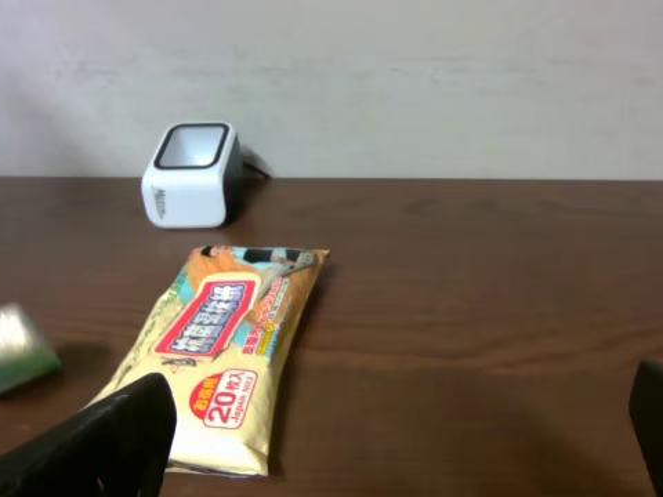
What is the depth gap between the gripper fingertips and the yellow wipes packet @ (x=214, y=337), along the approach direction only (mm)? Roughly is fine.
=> 167
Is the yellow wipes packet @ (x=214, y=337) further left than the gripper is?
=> yes
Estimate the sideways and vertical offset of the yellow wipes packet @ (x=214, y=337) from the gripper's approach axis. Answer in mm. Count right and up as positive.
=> (-118, -103)
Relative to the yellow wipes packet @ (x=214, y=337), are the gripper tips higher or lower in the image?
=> lower
